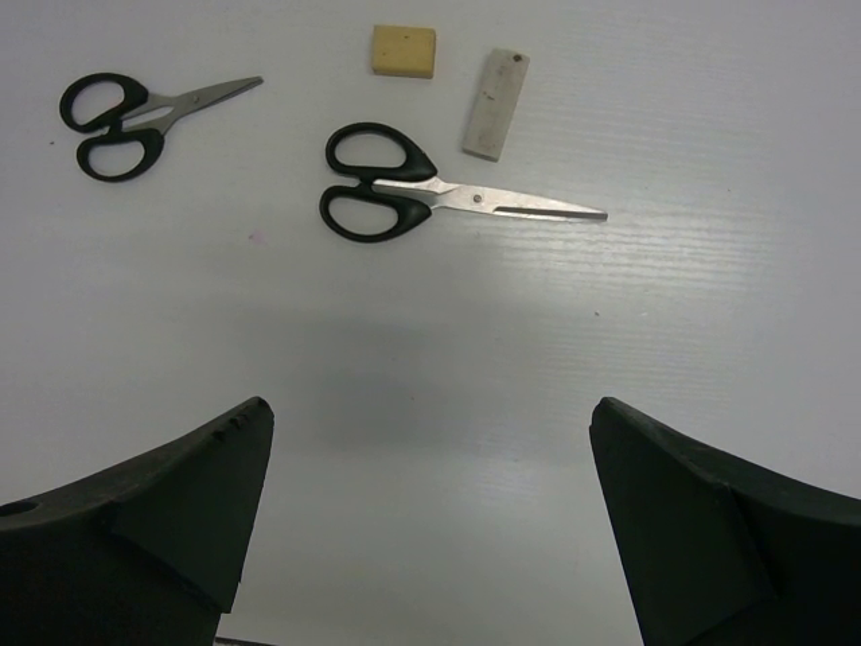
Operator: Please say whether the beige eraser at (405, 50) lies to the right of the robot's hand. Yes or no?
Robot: no
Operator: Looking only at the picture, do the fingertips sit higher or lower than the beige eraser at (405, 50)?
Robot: lower
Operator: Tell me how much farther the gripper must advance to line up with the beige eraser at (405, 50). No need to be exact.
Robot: 21 cm
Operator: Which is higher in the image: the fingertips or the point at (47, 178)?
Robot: the point at (47, 178)
